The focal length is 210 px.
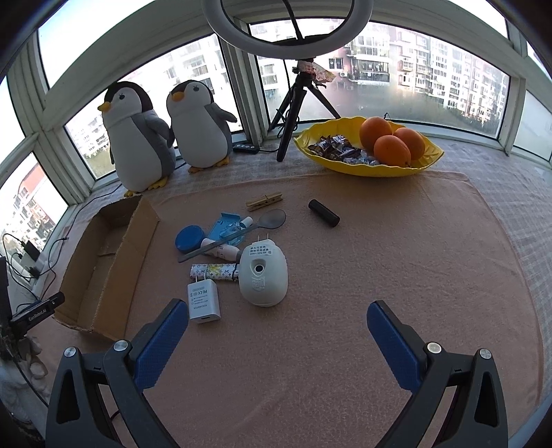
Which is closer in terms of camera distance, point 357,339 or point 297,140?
point 357,339

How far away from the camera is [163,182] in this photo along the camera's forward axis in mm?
457

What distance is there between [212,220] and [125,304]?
0.199 meters

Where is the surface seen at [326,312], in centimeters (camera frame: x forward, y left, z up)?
(22.2, -5.5, -8.1)

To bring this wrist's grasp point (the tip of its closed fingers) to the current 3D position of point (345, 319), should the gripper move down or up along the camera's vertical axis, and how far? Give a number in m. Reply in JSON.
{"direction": "down", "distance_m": 0.051}

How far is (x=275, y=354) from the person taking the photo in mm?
202

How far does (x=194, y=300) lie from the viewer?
0.762 ft

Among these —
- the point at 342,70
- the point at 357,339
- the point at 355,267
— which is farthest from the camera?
the point at 342,70

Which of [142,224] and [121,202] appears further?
[121,202]

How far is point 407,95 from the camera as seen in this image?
0.388 metres

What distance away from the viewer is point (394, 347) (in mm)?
74

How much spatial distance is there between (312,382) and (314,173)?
33.9 cm

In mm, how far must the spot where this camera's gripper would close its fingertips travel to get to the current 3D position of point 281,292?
92

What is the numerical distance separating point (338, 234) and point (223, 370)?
225 mm

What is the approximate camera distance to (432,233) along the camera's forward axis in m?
0.255

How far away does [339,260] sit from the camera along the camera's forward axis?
26.0 cm

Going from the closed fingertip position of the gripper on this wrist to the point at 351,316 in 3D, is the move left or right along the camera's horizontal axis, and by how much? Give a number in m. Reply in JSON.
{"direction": "right", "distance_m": 0.080}

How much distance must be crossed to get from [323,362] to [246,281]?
0.117 meters

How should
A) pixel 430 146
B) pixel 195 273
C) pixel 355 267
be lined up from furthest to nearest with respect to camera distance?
1. pixel 430 146
2. pixel 195 273
3. pixel 355 267

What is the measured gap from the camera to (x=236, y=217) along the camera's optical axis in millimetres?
332

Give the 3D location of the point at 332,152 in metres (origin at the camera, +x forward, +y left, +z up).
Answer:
(0.373, -0.105, 0.165)

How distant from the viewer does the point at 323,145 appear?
1.223 feet

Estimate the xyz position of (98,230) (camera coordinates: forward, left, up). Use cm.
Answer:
(34.8, 39.4, 1.9)

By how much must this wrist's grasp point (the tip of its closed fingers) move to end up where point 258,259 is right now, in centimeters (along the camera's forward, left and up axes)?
(9.2, 2.1, 1.5)

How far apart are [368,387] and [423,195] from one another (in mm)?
312

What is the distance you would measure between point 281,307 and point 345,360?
95 mm

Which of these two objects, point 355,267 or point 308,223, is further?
point 308,223
